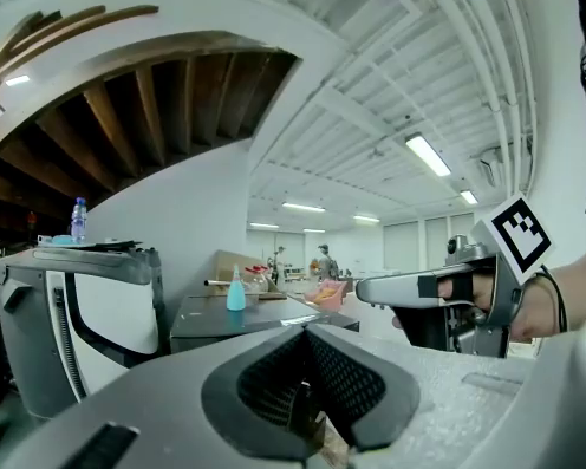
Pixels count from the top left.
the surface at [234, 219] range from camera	82 inches
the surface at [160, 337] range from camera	30 inches
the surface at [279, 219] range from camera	206 inches
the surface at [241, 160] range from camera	84 inches
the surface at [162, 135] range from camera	50 inches
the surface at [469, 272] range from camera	4 inches
